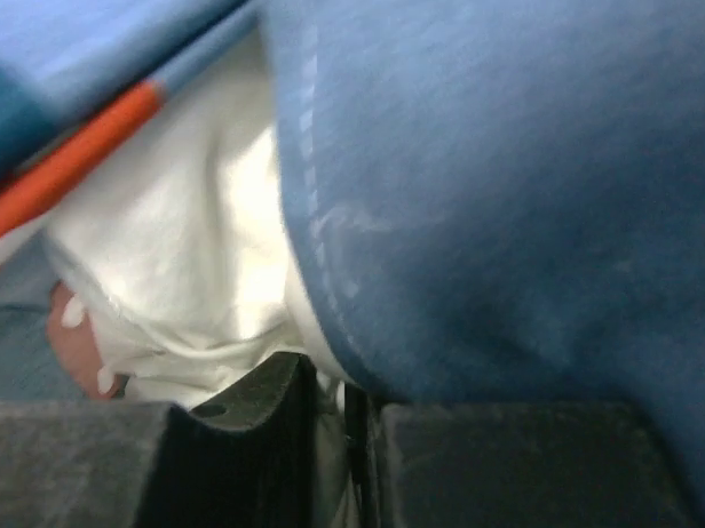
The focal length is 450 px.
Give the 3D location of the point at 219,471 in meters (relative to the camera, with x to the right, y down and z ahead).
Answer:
(-0.012, 0.018, 0.039)

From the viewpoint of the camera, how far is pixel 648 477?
0.107ft

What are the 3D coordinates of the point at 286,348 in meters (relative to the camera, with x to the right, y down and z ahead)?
(-0.017, 0.022, 0.120)

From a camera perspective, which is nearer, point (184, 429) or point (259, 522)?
point (184, 429)

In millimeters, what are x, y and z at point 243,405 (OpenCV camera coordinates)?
(-19, 24, 77)

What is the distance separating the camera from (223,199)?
4.84 inches

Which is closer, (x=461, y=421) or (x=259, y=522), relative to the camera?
(x=461, y=421)

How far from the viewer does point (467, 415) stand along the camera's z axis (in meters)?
0.035

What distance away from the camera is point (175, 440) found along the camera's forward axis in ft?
0.109

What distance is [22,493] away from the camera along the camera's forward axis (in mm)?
31

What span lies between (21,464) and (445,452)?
30 millimetres

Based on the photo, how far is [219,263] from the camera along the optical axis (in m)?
0.123

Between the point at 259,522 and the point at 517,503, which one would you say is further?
the point at 259,522

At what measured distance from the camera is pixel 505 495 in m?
0.031

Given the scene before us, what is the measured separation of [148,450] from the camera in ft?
0.106

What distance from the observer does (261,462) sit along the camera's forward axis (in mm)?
48

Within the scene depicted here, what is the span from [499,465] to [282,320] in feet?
0.300

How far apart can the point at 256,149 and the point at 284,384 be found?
65mm
